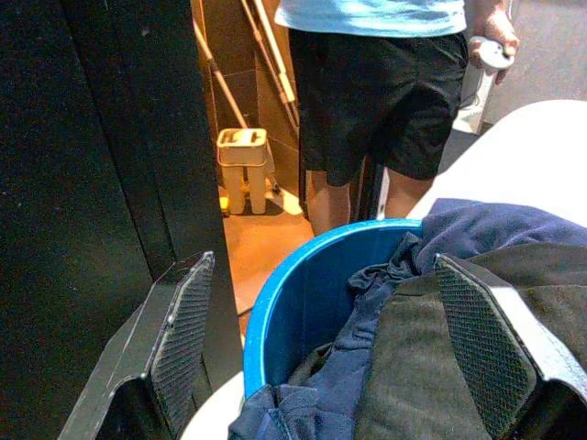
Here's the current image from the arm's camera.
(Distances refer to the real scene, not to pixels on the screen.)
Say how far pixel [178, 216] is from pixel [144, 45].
23.7 cm
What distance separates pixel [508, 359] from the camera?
7.5 cm
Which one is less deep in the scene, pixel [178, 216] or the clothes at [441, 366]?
the clothes at [441, 366]
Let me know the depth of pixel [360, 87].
70.8 cm
